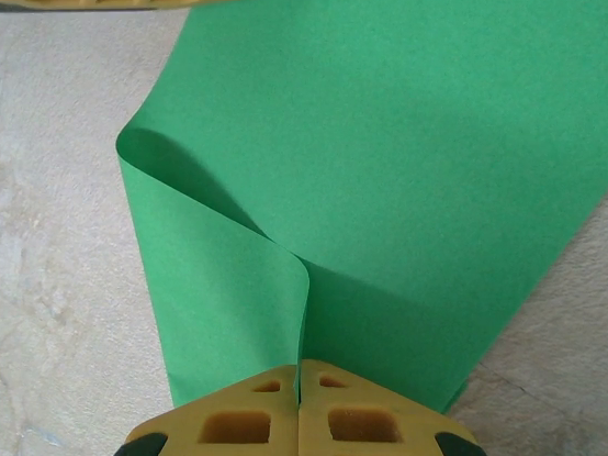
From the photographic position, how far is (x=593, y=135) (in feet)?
0.228

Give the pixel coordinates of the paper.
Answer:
(423, 131)

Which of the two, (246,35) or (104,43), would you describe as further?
(104,43)

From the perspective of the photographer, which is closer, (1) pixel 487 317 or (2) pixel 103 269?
(1) pixel 487 317

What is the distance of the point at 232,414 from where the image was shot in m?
0.072

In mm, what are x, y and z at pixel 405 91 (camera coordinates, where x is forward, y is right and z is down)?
(83, 19, -26)

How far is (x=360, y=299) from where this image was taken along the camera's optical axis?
0.290ft

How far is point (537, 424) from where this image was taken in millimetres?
76

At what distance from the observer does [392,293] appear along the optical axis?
85 millimetres

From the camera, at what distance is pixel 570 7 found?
7.1cm

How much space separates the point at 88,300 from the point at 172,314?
0.114 ft

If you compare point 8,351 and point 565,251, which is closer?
point 565,251

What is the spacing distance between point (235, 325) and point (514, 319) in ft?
0.195

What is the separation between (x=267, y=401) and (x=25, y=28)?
0.466ft

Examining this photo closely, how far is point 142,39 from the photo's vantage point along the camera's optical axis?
11.5 cm

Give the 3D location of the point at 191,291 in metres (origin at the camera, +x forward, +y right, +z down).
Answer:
(0.107, -0.028, 0.016)

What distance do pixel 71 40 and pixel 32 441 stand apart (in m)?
0.130

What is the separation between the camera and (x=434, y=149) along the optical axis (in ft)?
0.265
